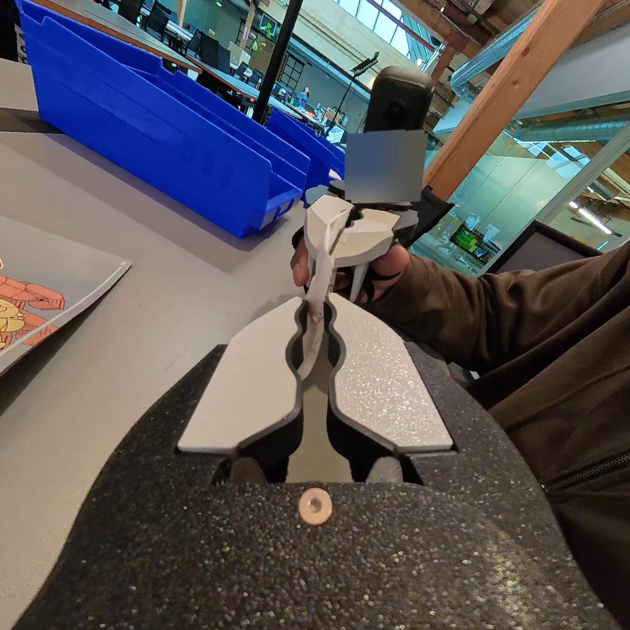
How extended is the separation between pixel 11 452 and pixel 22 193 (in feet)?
0.73

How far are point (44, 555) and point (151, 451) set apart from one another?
0.312 ft

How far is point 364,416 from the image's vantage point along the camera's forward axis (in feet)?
0.23

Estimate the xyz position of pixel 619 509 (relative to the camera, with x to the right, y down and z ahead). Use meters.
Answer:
(0.226, 0.145, 0.200)

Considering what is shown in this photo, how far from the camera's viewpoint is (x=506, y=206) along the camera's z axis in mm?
3344

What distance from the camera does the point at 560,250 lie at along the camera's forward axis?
75.1 centimetres

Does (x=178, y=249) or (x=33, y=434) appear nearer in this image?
(x=33, y=434)

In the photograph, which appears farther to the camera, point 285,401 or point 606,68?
point 606,68

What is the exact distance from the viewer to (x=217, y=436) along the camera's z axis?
0.07 m

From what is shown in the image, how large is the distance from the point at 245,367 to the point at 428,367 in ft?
0.19

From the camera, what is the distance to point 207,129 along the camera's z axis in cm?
29.0

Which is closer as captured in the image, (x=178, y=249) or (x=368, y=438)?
(x=368, y=438)

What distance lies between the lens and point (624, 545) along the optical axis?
186 mm

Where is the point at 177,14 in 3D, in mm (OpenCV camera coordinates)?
(-2409, -5230, 4914)

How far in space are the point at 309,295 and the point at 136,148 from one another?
13.03 inches

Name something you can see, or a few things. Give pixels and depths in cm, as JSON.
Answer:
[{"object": "open instruction booklet", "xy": [43, 292], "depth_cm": 16.6}, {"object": "thin white paper bag", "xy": [318, 285], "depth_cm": 13.1}, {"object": "grey table", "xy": [167, 310], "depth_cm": 21.5}]

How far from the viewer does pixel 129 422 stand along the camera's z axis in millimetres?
148

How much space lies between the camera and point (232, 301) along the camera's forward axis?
264mm
